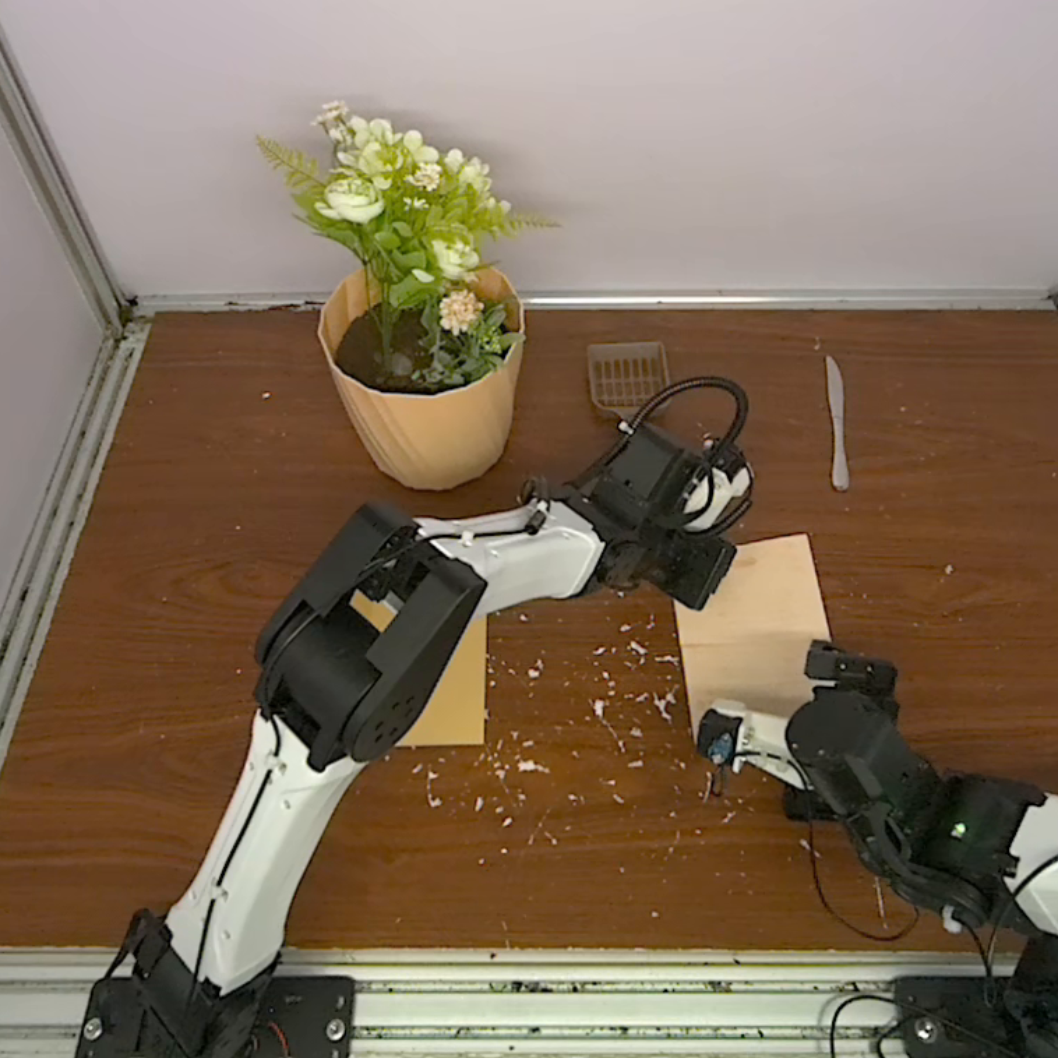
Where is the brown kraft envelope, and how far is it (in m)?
(458, 704), 0.910 m
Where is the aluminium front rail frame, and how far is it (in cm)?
(431, 1032), 76.6 cm
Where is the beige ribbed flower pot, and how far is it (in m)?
(419, 434), 0.970 m
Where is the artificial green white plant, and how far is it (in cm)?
(419, 231), 88.1 cm
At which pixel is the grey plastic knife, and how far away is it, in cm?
(839, 462), 108.1 cm
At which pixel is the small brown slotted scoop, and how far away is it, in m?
(628, 377), 1.159 m
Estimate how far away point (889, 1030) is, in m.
0.751
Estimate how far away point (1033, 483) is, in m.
1.078
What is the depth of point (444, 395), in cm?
90.8
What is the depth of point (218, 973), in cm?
63.1
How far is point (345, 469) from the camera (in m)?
1.083
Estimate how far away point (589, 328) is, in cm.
123.1
